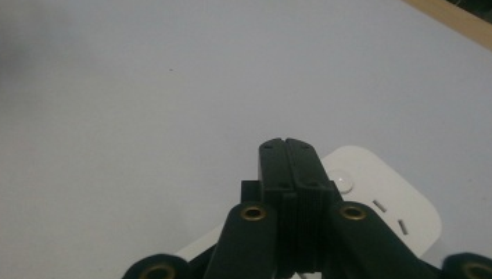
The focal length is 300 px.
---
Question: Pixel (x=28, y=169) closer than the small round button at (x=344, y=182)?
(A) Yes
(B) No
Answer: B

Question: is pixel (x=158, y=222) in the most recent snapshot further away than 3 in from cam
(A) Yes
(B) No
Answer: A

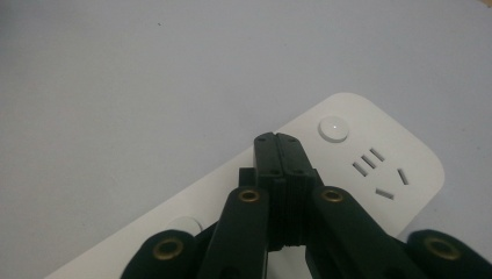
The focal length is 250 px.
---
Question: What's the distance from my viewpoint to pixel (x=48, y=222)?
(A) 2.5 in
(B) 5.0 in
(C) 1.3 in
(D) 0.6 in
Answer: B

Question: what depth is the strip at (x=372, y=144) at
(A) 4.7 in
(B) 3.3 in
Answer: A

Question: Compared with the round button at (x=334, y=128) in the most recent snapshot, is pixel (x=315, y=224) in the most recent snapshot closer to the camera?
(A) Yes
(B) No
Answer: A

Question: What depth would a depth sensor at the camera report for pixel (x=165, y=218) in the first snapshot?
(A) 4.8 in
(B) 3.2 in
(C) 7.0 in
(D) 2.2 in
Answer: C

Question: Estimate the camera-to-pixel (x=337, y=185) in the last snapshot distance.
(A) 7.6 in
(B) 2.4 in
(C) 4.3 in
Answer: C

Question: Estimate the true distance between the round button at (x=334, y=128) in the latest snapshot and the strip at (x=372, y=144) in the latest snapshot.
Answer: 0.7 in

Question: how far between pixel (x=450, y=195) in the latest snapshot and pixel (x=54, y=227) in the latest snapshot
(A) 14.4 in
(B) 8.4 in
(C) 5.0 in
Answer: B

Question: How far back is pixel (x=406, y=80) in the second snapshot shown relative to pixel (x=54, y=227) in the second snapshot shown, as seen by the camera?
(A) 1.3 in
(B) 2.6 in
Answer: B

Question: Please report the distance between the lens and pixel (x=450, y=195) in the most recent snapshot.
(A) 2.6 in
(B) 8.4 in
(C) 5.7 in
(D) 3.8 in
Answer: C

